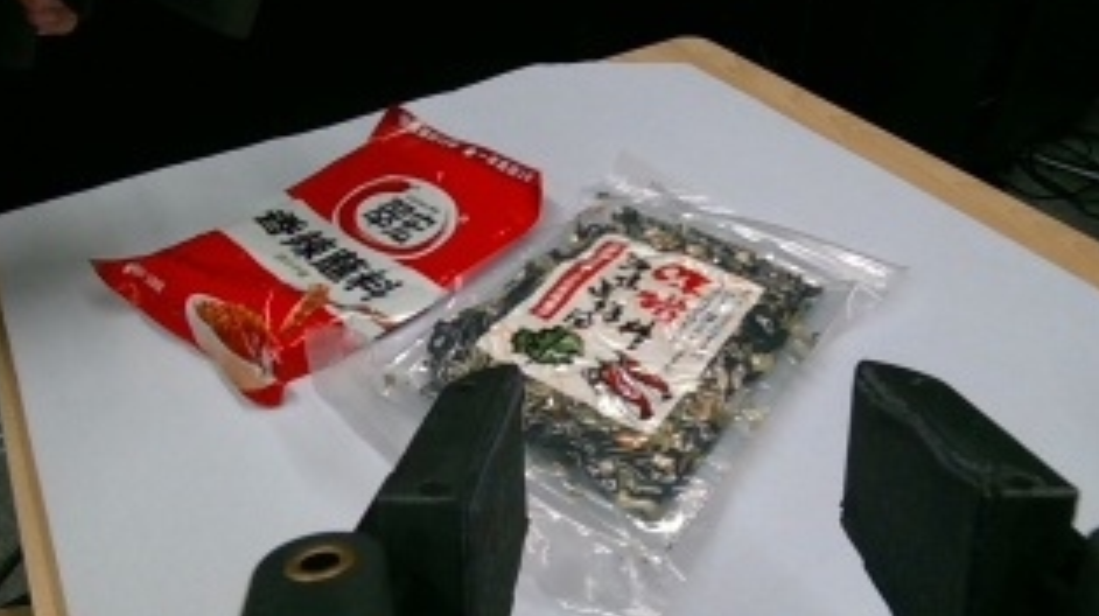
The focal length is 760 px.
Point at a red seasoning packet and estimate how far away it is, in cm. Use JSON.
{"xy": [358, 250], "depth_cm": 44.1}
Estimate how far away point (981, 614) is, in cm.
7.3
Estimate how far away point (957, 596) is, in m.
0.074
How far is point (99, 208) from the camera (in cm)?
47.4
